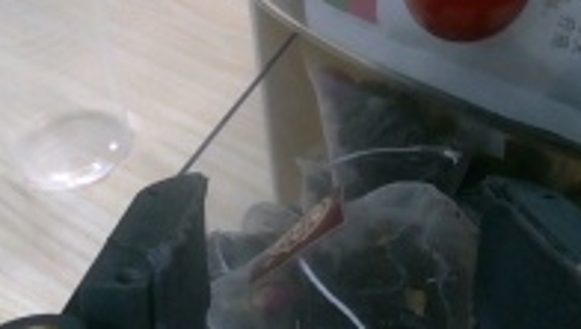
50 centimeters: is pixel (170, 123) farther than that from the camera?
No.

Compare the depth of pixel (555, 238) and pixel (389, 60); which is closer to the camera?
Pixel (555, 238).

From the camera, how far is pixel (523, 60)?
10.1 centimeters.

